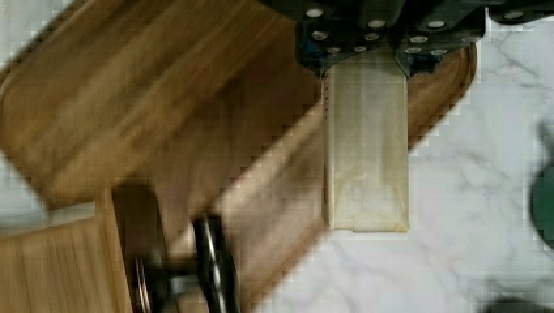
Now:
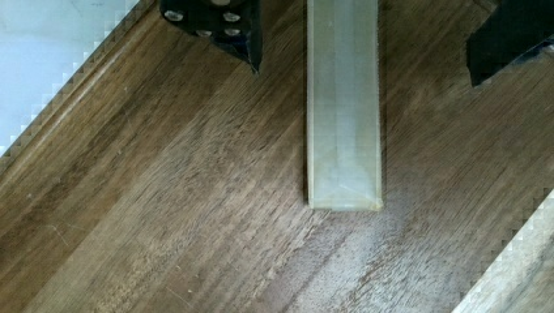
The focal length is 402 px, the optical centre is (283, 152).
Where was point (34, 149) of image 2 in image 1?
out of view
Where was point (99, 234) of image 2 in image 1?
[138, 43]
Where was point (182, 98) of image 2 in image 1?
out of view
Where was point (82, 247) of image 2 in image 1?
[127, 49]
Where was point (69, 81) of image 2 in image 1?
out of view
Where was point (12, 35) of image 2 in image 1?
out of view
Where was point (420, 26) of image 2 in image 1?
out of view
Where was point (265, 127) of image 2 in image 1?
out of view
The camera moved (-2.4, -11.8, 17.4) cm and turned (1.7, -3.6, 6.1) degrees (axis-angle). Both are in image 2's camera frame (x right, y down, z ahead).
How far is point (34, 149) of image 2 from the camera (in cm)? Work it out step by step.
Same point in image 1: out of view, so can't triangulate
Depth: about 21.8 cm
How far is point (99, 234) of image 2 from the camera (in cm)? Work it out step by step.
Same point in image 1: (138, 43)
Lens distortion: small
Without the rotation = (138, 43) rotated by (-1.7, 3.6, -6.1) degrees = (157, 72)
Parallax in y = 72 - 234 = -162 px
Pixels from centre = 72 - 152 = -80 px
Depth = (focal length * move down - pixels from centre * move ahead) / parallax = (402 * (-11.8) - (-80) * 17.4) / (-162) = (-4743.6 - (-1392)) / (-162) = -3351.6 / (-162) = 20.7 cm
